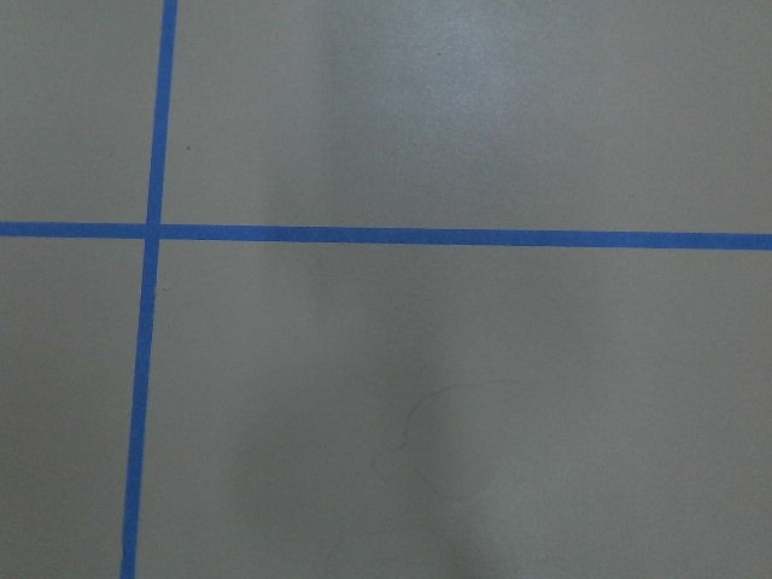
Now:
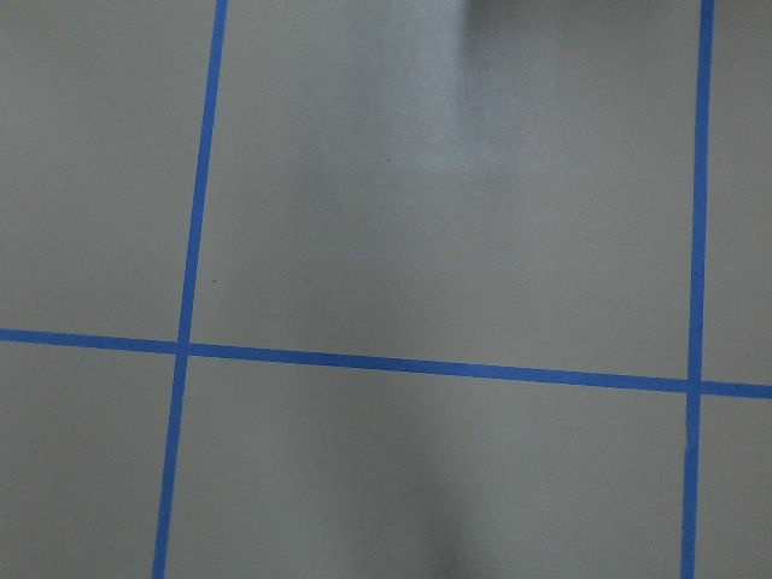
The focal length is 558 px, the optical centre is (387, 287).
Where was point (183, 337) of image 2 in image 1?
[153, 217]
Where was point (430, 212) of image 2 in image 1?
[450, 50]
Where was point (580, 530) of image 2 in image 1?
[654, 426]
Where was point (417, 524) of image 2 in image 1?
[451, 429]
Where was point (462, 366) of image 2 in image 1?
[498, 233]
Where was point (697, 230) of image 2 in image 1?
out of view
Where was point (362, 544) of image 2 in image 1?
[383, 457]
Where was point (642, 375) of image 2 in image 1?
[722, 233]
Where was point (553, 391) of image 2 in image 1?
[612, 258]
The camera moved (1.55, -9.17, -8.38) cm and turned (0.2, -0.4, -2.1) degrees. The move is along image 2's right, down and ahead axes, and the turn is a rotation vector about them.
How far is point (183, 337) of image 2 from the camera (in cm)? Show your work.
Same point in image 1: (153, 217)
Lens distortion: small
Without the rotation = (153, 217) rotated by (-0.2, 0.4, 2.1) degrees = (160, 211)
Parallax in y = 211 - 337 = -126 px
Pixels from centre = 211 - 287 = -76 px
Depth = (focal length × move down - pixels from centre × move ahead) / parallax = (558 × (-9.17) - (-76) × (-8.38)) / (-126) = (-5116.86 - 636.88) / (-126) = -5753.74 / (-126) = 45.7 cm
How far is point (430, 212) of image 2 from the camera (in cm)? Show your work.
Same point in image 1: (450, 50)
Lens distortion: small
Without the rotation = (450, 50) rotated by (-0.2, 0.4, 2.1) degrees = (462, 55)
Parallax in y = 55 - 212 = -157 px
Pixels from centre = 55 - 287 = -232 px
Depth = (focal length × move down - pixels from centre × move ahead) / parallax = (558 × (-9.17) - (-232) × (-8.38)) / (-157) = (-5116.86 - 1944.16) / (-157) = -7061.02 / (-157) = 45.0 cm
